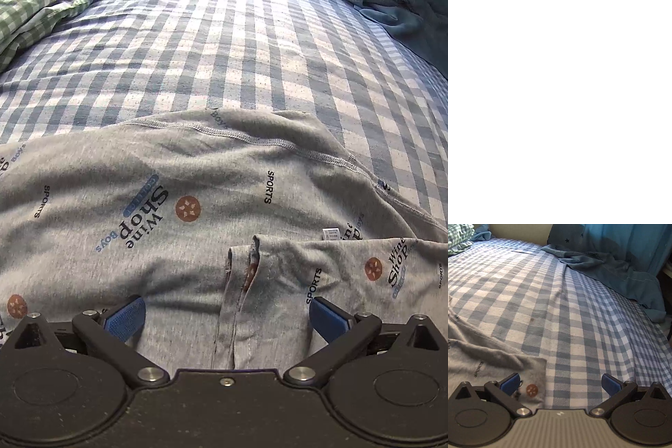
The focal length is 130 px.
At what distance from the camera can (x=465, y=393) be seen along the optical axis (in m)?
0.067

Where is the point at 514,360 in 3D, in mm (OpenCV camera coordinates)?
(-64, 34, 168)

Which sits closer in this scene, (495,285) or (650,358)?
(495,285)

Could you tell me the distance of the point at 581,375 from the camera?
8.72 inches

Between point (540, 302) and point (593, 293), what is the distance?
0.254 metres

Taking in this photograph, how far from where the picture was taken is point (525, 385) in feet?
0.516

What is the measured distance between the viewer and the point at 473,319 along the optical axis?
0.688ft

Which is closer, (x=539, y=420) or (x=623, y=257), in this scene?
(x=539, y=420)

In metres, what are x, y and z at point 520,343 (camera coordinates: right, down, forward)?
(-0.070, 0.013, 0.220)

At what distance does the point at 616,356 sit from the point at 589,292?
0.284m

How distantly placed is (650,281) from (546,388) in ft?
3.180

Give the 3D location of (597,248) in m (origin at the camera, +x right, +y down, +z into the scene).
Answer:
(0.304, -0.718, 0.829)

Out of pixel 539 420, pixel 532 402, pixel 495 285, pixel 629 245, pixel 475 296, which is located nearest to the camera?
pixel 539 420

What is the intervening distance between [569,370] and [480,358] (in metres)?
0.150

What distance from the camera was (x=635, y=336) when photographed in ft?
1.313

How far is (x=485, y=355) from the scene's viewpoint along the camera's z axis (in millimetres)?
159

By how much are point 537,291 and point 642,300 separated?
28.04 inches

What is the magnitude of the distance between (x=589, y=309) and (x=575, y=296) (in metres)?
0.066

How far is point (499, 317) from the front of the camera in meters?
0.238

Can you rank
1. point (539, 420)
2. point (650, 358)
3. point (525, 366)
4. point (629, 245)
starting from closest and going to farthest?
point (539, 420)
point (525, 366)
point (650, 358)
point (629, 245)

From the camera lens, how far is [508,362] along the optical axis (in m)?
0.166

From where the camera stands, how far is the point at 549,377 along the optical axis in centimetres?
20.1

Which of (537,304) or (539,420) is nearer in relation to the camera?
(539,420)
